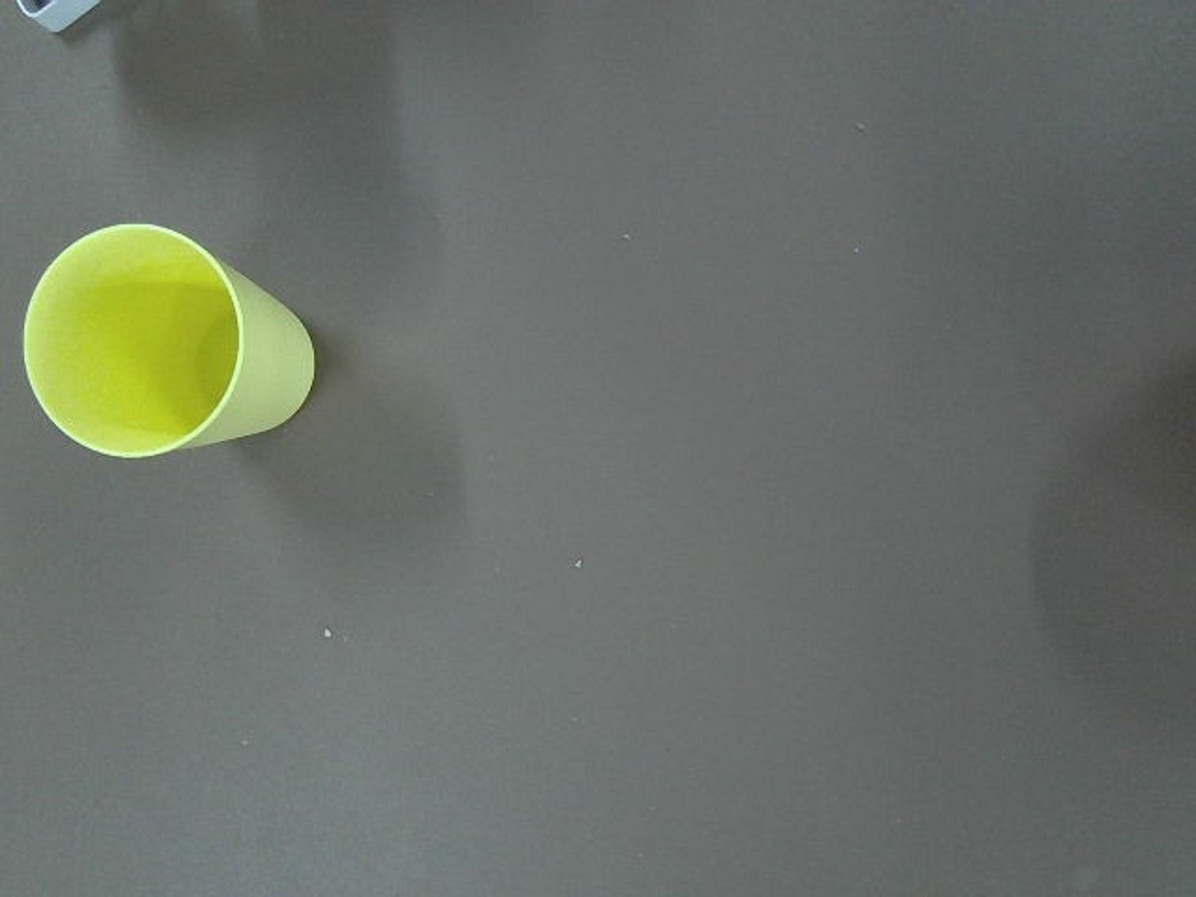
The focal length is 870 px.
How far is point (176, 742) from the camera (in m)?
0.36
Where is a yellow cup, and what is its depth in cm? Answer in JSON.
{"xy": [157, 342], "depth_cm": 33.6}
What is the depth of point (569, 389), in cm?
35.0
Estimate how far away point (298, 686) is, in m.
0.36
